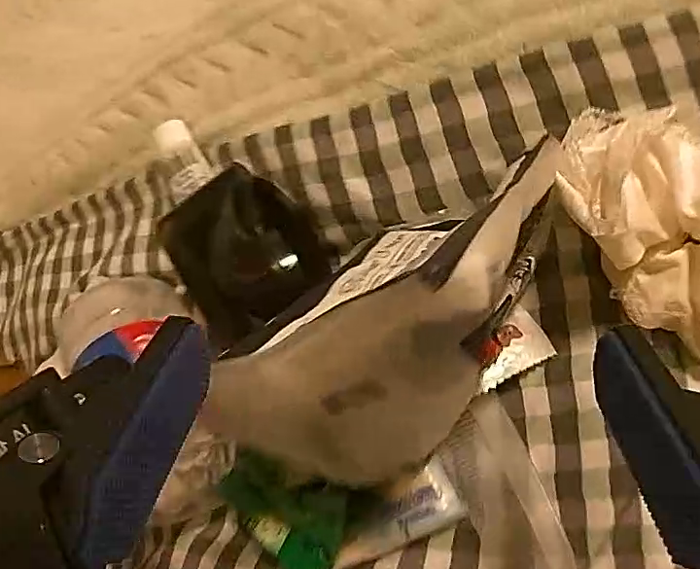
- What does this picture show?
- A gripper with two dark blue jaws is over a checked cloth scattered with packets, plastic wrapping, a glossy black object and a bunched cream item.
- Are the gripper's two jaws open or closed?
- The gripper's jaws are open, with a wide gap between them.
- Quick one: depth of the cream scrunchie near column 687, row 235?
- 159 mm
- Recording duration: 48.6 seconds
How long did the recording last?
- 48.6 seconds
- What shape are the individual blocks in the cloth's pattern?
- Small squares
